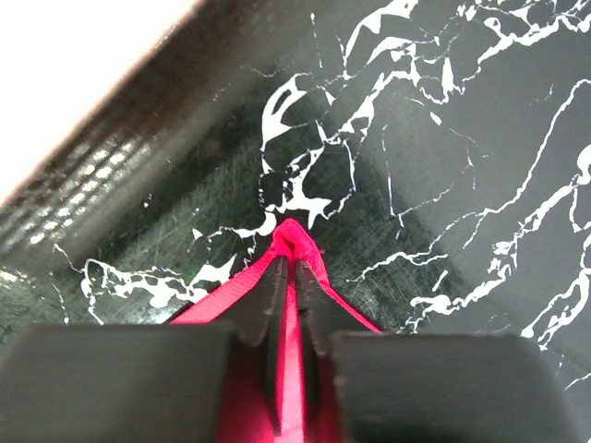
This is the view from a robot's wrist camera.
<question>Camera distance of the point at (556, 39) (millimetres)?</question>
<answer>150 millimeters</answer>
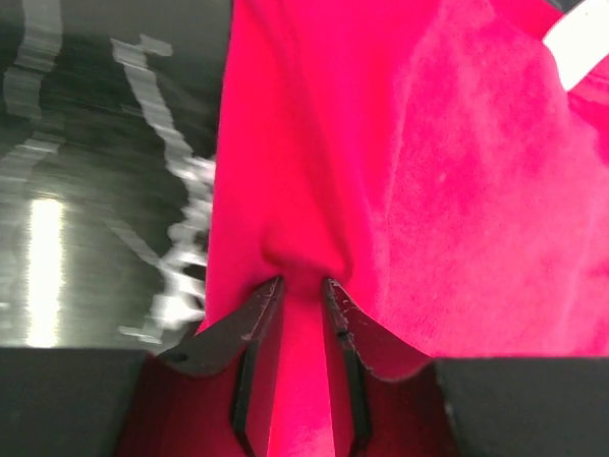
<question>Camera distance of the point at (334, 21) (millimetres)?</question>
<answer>129 millimeters</answer>
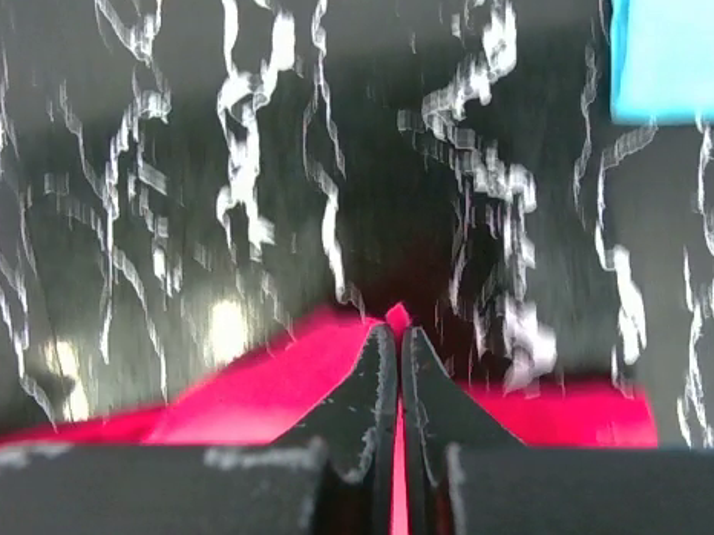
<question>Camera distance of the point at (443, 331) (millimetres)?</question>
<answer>306 millimeters</answer>
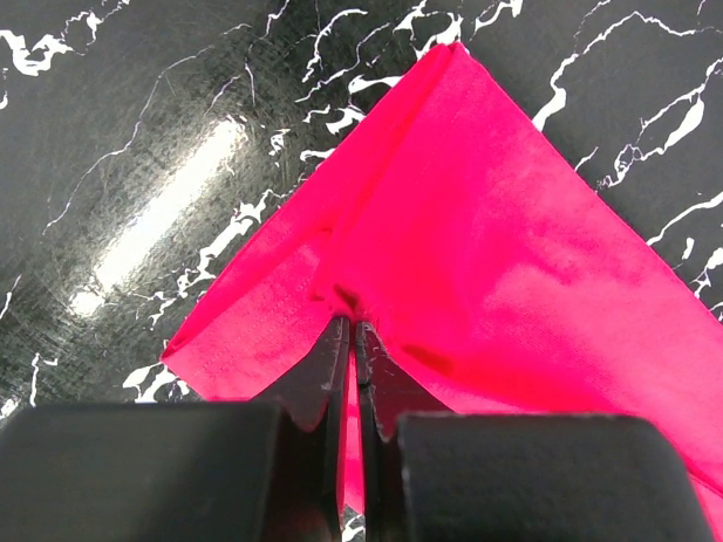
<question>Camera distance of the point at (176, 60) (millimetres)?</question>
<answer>196 millimeters</answer>
